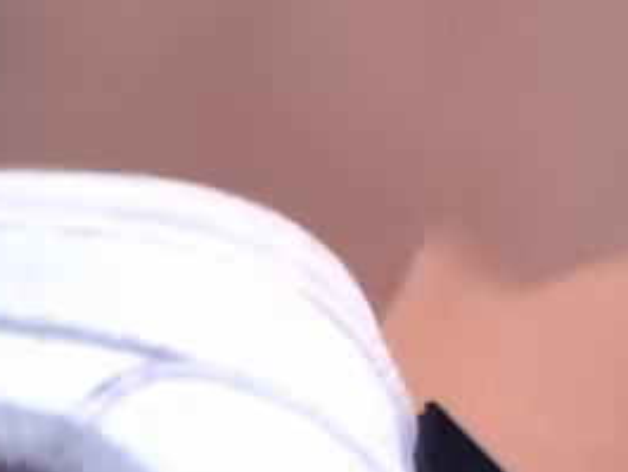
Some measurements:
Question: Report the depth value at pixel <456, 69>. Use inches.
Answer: Roughly 7.7 inches.

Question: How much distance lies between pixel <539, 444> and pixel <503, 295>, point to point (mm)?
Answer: Roughly 29 millimetres.

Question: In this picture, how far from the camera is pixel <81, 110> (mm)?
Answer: Roughly 214 millimetres.

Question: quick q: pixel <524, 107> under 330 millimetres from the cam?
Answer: Yes.

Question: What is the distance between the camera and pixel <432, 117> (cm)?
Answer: Roughly 19.8 centimetres.

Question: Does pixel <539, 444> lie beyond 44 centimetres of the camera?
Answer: No.

